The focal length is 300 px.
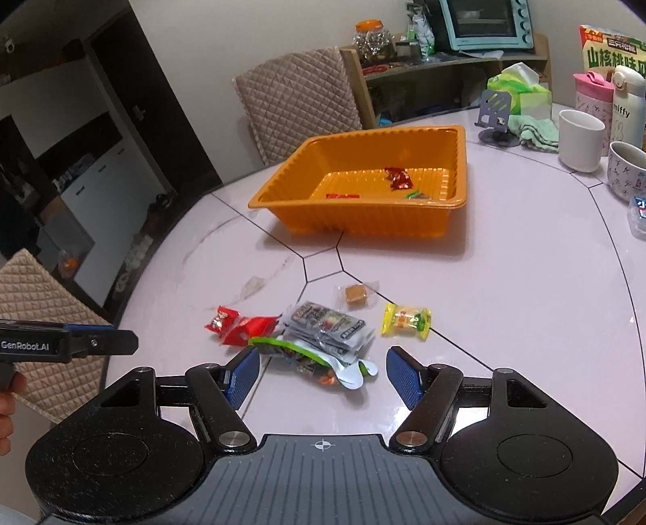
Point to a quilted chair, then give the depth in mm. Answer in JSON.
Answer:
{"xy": [298, 101], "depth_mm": 1031}

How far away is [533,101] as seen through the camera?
0.422 metres

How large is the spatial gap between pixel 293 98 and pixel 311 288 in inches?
38.91

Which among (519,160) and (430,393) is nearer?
(430,393)

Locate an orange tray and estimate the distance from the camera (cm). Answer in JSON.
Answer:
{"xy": [363, 220], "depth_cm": 35.6}

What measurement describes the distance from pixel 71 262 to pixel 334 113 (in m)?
2.018

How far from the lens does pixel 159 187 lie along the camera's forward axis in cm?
283.3

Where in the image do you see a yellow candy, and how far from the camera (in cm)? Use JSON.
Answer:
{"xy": [405, 318], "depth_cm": 26.6}

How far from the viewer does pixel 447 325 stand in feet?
0.860

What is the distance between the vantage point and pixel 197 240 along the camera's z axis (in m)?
0.519

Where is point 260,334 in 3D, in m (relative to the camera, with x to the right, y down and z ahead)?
(-0.061, 0.053, 0.287)

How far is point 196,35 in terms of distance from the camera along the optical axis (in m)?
0.918

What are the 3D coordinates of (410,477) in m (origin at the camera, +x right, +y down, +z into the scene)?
(0.016, 0.037, 0.045)

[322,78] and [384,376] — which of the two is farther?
[322,78]

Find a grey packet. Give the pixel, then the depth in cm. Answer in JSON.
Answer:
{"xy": [329, 325], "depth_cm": 27.0}

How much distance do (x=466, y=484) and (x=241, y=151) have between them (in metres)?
1.568

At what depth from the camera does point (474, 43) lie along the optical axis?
31.87 inches

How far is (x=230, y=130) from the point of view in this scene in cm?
129.3

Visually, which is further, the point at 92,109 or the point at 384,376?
the point at 92,109

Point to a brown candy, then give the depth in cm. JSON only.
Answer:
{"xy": [355, 293], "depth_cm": 30.5}

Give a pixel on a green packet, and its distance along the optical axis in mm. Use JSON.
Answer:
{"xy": [298, 355], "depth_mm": 256}

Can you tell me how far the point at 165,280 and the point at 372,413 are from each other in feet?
1.322

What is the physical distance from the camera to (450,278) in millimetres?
296
